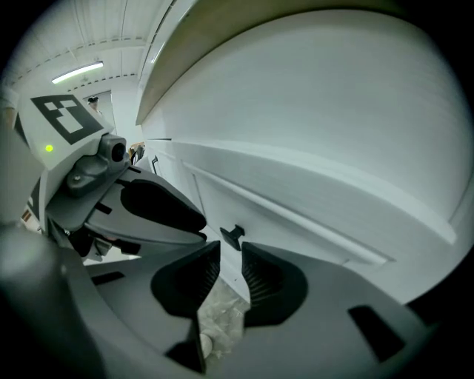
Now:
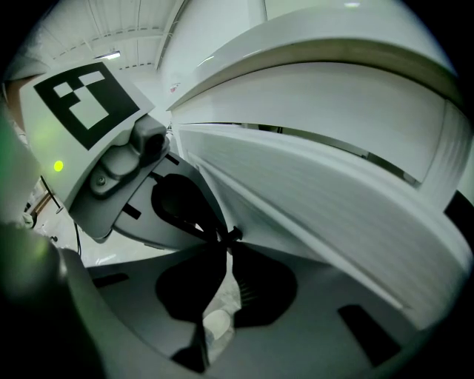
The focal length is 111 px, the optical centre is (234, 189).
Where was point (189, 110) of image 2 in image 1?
[149, 125]
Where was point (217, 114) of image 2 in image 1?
[163, 130]
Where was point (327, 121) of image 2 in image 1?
[260, 120]
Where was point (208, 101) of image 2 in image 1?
[157, 116]
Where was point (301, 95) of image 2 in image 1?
[221, 88]
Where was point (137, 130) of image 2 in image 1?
moved
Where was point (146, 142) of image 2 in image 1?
moved
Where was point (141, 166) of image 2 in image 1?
moved
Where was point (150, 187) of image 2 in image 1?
moved
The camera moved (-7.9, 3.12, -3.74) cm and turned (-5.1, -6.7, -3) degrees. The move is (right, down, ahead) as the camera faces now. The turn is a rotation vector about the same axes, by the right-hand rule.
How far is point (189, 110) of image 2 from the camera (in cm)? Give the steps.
Same point in image 1: (149, 125)
Lens distortion: too large to triangulate
Depth: about 34.5 cm
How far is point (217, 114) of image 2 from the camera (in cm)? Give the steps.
Same point in image 1: (163, 130)
Lens distortion: too large to triangulate
Depth: about 23.9 cm
